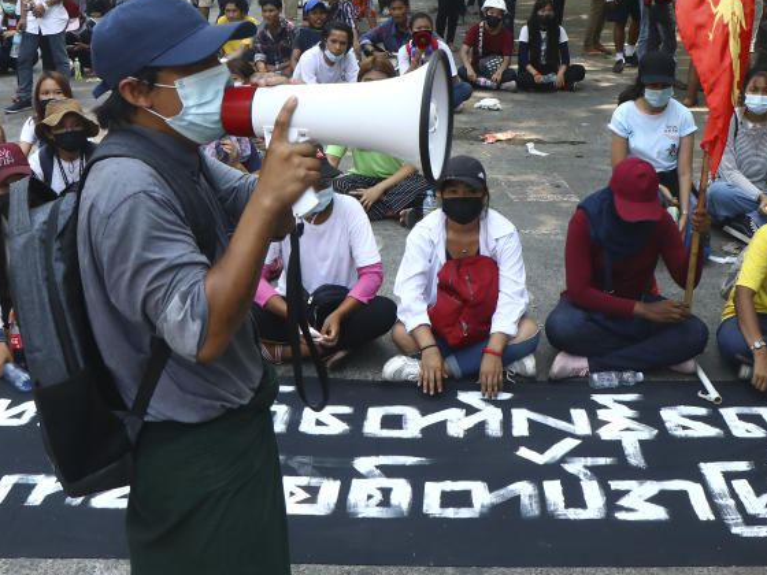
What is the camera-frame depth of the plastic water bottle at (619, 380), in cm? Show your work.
Edges: (589, 381), (644, 378)
Physical span across the line of sight ≈ 24.9 cm
Span in the image = √((644 - 589)² + (381 - 378)²) = 55 px
Focal length ≈ 1110 px
Depth = focal length × physical span / span in the image = 1110 × 24.9 / 55 = 502.5 cm
